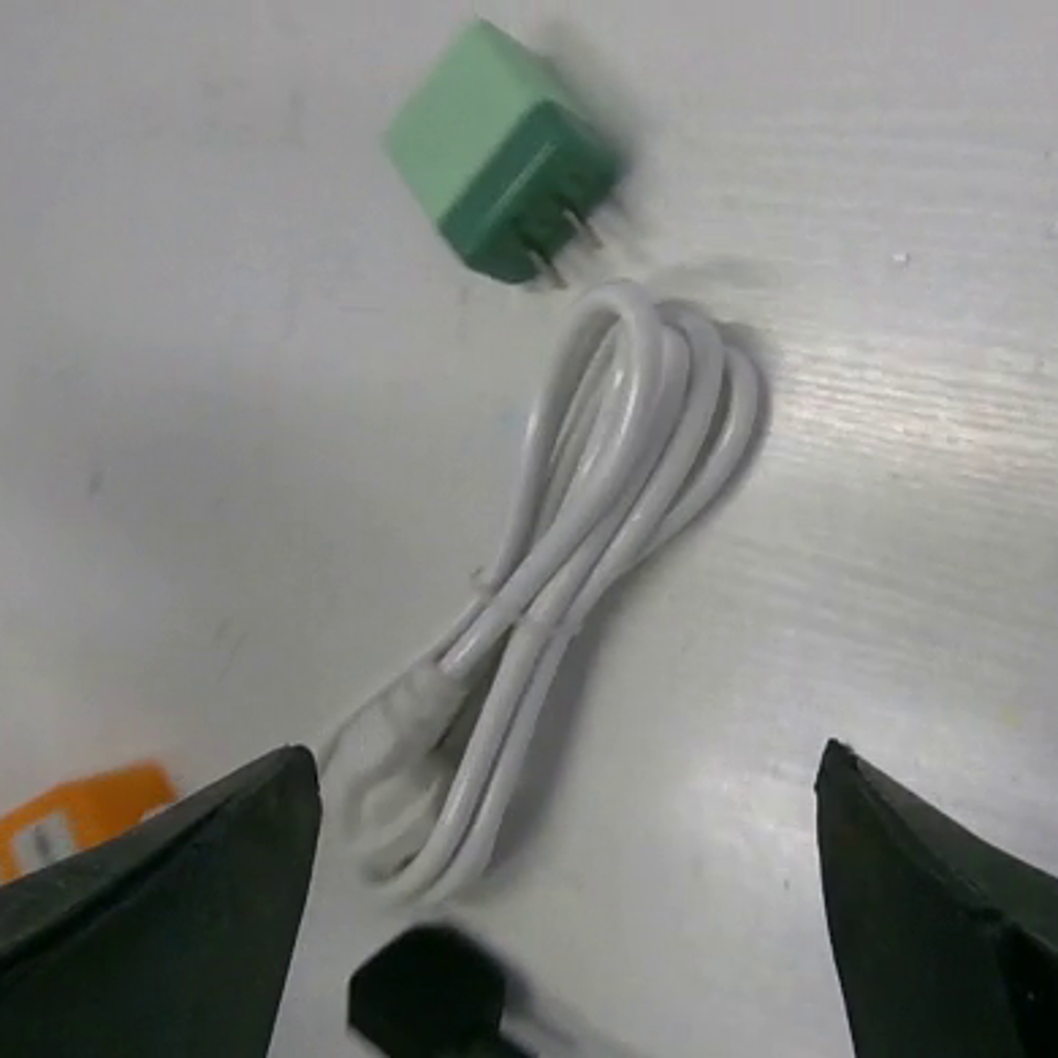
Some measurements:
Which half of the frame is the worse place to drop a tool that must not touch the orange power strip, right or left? left
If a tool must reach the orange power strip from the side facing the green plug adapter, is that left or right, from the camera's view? right
